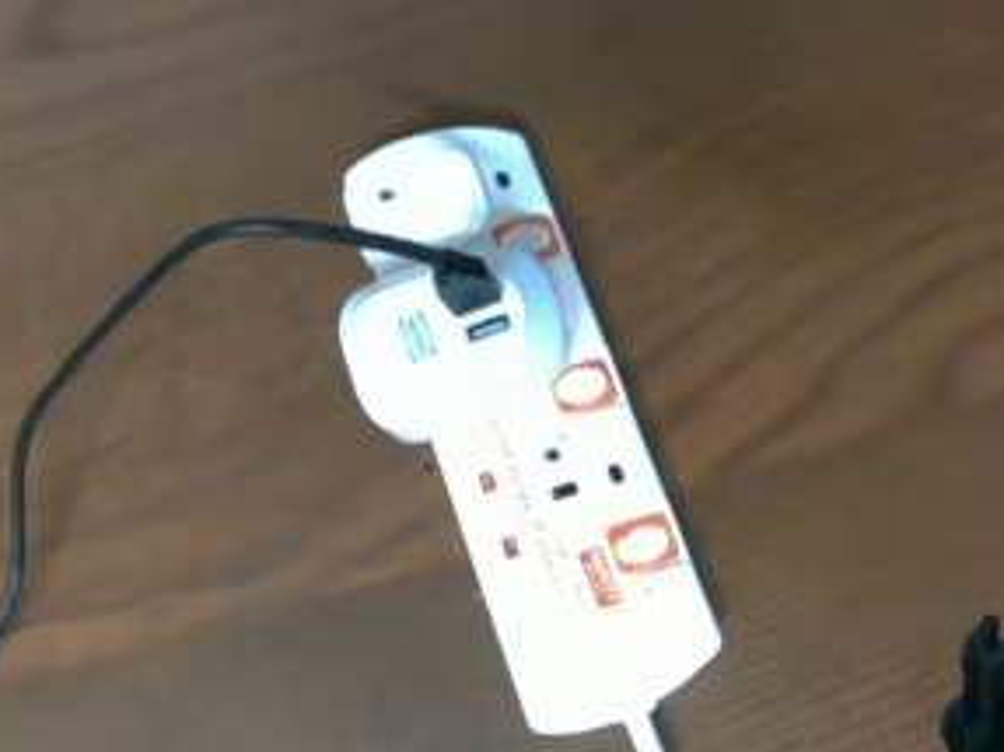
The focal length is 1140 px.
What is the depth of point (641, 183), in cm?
41.0
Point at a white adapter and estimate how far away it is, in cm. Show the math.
Location: (393, 358)
Endpoints: (486, 601), (681, 523)
Size in pixels = √((681 - 486)² + (601 - 523)²) = 210 px
Physical size ≈ 6.7 cm
Depth = focal length · physical size / size in pixels = 1140 · 6.7 / 210 = 36.4 cm
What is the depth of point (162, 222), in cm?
44.6
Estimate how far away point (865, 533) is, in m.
0.366
